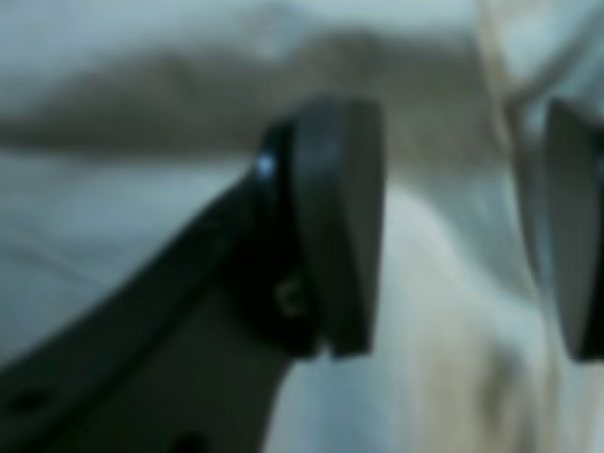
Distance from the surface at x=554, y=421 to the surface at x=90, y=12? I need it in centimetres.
18.0 centimetres
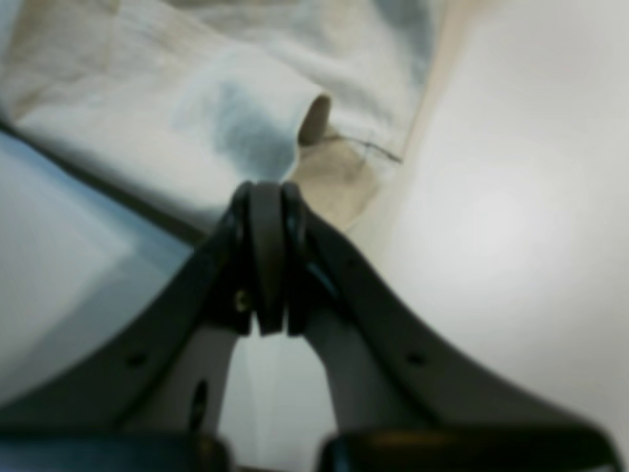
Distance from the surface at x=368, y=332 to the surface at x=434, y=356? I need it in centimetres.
1.1 centimetres
